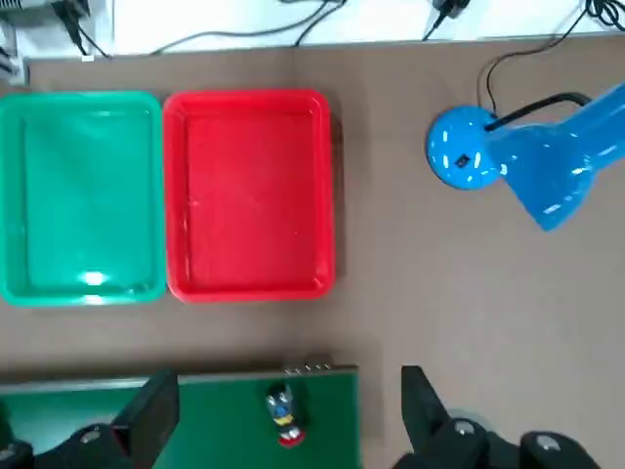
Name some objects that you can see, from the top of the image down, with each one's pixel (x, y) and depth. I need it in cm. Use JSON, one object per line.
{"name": "blue desk lamp", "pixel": [550, 169], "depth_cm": 32.6}
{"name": "green plastic tray", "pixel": [82, 197], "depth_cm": 61.6}
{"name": "red plastic tray", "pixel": [249, 201], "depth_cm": 62.3}
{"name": "small toy figure", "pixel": [280, 403], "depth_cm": 53.0}
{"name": "green board", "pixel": [225, 423], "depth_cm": 55.9}

